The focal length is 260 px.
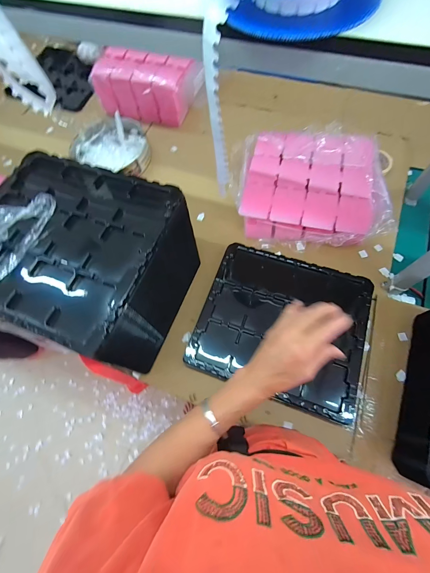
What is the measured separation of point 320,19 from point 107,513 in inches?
22.44

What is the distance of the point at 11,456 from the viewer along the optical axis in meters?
1.296

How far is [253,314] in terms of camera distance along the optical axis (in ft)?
2.077

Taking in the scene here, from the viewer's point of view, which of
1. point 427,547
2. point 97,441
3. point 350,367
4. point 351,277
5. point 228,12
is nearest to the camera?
point 427,547

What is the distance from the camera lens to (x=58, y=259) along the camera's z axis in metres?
0.461

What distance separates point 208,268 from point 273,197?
0.255 metres

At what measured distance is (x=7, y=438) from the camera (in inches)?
52.54

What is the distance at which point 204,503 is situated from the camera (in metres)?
0.198

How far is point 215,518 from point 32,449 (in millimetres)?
1587

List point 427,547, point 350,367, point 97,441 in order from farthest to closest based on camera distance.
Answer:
point 97,441 > point 350,367 > point 427,547

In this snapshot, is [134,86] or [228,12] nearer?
[228,12]

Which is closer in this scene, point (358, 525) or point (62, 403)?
point (358, 525)

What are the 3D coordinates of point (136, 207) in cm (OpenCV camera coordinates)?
(-15.0, -15.0, 49.2)

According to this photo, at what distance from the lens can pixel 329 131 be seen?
2.448 ft

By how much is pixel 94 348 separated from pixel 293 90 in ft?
3.575

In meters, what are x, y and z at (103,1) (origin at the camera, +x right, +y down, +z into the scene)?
(-0.164, -0.419, 0.379)

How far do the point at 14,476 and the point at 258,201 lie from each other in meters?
1.683

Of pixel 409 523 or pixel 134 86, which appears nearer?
pixel 409 523

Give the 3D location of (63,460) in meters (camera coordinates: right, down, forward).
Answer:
(-0.748, 0.861, 1.275)

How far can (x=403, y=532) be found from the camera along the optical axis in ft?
0.644

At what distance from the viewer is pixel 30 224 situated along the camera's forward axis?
1.607 ft

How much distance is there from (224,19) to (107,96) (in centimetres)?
84.3

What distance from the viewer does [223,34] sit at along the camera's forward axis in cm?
32.6
